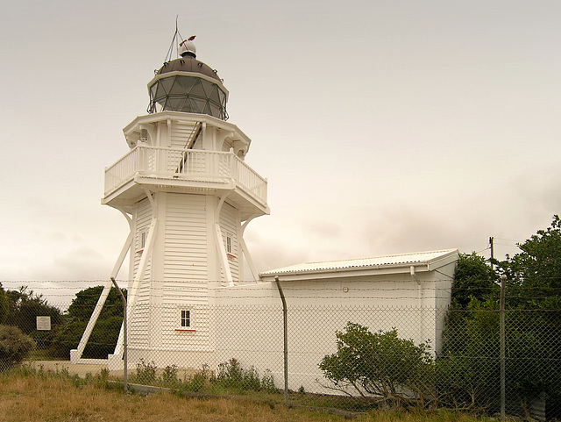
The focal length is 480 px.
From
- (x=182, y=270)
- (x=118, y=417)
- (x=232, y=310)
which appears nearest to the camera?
(x=118, y=417)

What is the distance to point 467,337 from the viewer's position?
977 cm

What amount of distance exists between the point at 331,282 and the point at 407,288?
185cm

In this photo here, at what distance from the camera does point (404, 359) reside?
877 centimetres

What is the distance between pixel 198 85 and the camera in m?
18.7

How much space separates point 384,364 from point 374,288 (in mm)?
2372

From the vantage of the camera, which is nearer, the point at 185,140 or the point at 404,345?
the point at 404,345

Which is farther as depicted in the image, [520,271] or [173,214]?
[173,214]

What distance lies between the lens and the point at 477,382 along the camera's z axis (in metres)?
8.40

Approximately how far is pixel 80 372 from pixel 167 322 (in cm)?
295

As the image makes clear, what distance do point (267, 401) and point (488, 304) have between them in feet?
15.2

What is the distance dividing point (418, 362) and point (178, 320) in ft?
30.2

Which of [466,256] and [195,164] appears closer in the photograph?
[466,256]

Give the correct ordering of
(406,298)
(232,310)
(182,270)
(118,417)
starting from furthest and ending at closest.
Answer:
(182,270) > (232,310) > (406,298) > (118,417)

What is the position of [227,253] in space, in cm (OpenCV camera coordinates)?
(-195, 155, 1777)

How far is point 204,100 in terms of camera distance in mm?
18844

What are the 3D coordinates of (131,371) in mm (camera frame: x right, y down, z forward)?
(-4234, 4544, 13695)

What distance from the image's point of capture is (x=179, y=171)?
16.7 meters

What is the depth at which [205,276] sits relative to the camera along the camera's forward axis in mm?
16531

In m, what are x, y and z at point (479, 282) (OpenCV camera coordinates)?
(4.93, 1.78, 11.95)

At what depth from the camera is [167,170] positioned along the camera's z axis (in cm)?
1642

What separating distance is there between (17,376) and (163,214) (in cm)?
698

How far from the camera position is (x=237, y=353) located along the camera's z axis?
41.7ft
